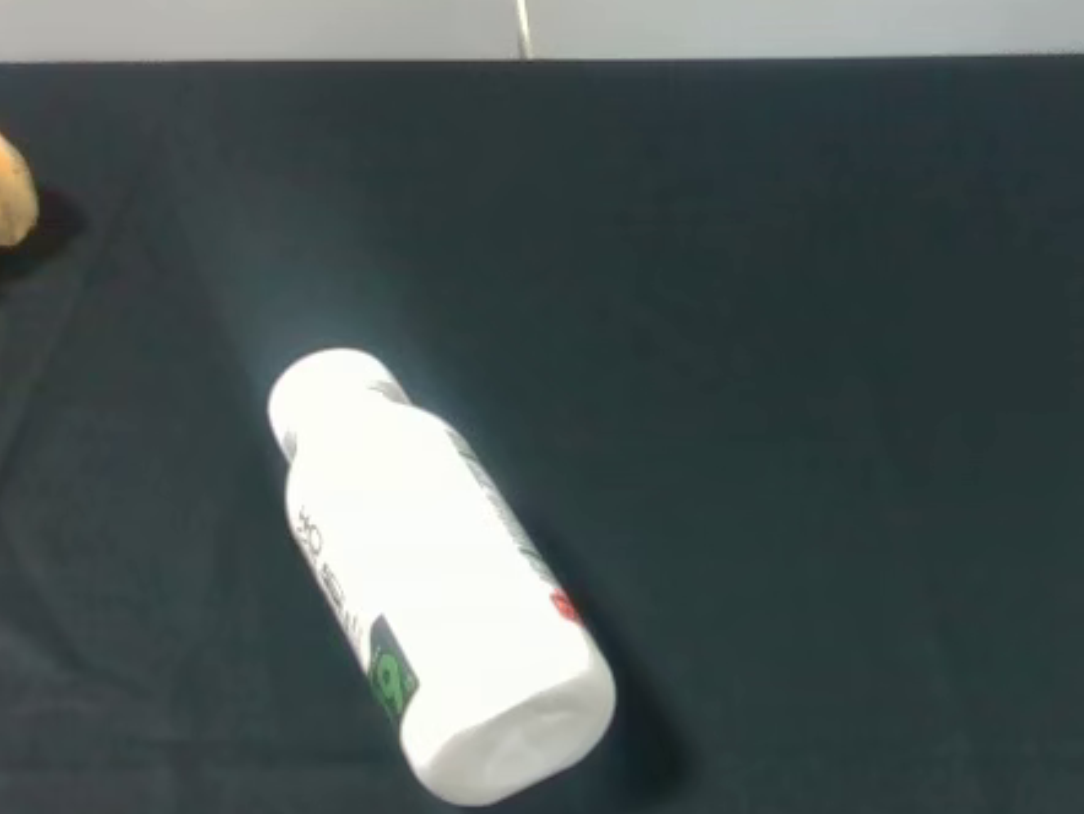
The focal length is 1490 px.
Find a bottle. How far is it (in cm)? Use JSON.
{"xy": [491, 677], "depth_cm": 36.5}
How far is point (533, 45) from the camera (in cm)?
62.4
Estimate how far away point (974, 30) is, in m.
0.629
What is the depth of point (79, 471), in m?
0.467
